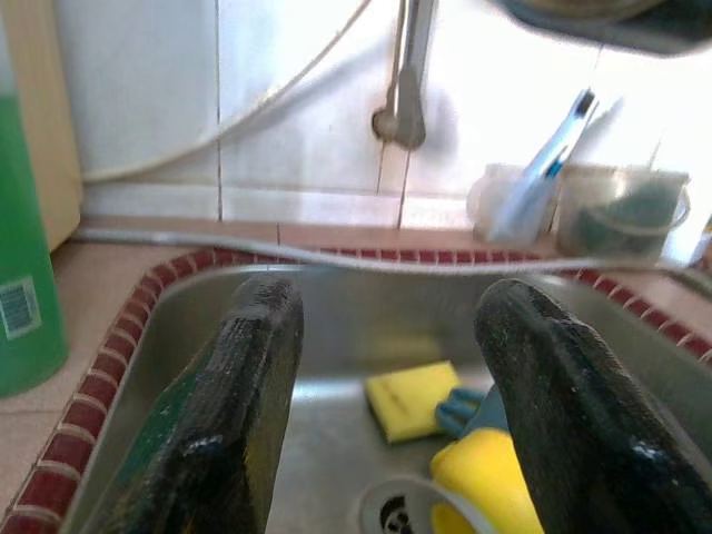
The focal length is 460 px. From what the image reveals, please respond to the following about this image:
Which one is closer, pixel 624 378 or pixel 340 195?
pixel 624 378

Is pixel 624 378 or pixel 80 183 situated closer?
pixel 624 378

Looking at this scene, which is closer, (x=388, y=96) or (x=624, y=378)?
(x=624, y=378)

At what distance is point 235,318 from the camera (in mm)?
75

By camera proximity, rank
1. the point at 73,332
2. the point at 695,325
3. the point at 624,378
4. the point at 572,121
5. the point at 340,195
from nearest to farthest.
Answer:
1. the point at 624,378
2. the point at 73,332
3. the point at 695,325
4. the point at 572,121
5. the point at 340,195

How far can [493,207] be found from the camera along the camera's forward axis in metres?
0.46

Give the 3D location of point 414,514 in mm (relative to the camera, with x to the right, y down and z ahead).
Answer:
(47, 205, 367)

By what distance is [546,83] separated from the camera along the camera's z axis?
1.543 feet

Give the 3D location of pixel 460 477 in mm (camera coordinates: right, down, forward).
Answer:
(68, 141, 295)

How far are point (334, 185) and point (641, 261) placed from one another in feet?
1.06

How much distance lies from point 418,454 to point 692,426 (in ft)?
0.72

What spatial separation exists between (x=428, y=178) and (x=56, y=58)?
0.34 meters

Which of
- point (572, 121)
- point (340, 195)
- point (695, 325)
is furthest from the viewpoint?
point (340, 195)

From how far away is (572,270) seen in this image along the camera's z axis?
0.45m

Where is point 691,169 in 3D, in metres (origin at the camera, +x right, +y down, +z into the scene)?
(0.346, -0.099, 0.457)

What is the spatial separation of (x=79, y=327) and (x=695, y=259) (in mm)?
583

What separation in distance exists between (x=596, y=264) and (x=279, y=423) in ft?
1.45

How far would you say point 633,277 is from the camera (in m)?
0.44

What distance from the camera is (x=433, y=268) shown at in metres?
0.42

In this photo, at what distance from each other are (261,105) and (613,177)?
0.33 meters

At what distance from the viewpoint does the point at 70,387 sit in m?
0.22

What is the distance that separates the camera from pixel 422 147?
47.0cm

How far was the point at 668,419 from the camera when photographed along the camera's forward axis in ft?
0.19
